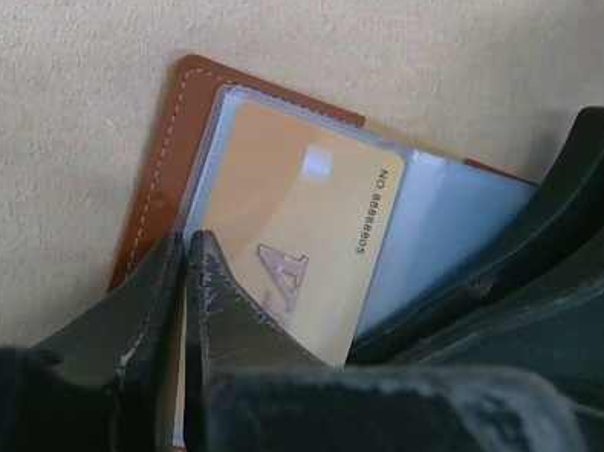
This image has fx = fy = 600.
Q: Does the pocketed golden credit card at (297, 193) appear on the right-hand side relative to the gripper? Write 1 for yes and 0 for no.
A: 1
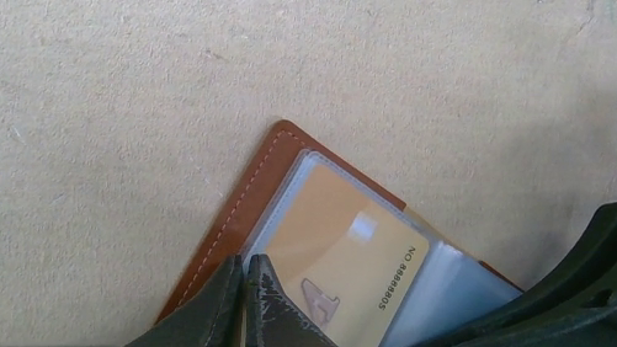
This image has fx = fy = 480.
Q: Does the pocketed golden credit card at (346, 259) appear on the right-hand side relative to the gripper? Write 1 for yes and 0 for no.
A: 1
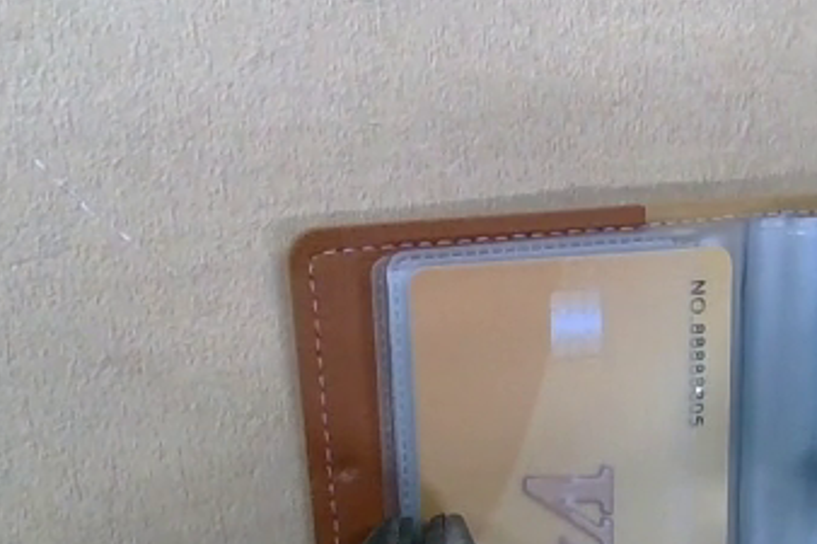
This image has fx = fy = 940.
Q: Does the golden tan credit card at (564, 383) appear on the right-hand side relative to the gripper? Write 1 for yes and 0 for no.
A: 1
